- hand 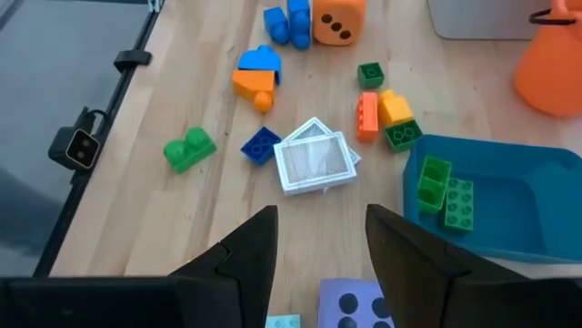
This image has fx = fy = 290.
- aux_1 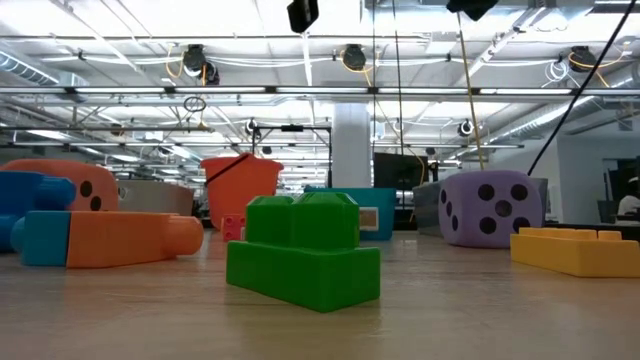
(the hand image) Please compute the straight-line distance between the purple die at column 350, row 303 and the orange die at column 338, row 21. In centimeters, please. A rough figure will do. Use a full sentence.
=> The 3D distance between the purple die at column 350, row 303 and the orange die at column 338, row 21 comes to 40 cm.
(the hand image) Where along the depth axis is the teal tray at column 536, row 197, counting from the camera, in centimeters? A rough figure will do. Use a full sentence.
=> The camera sees the teal tray at column 536, row 197 at a depth of 37 cm.
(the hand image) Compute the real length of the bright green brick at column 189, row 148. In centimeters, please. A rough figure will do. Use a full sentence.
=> The maximum extent of the bright green brick at column 189, row 148 is roughly 6 cm.
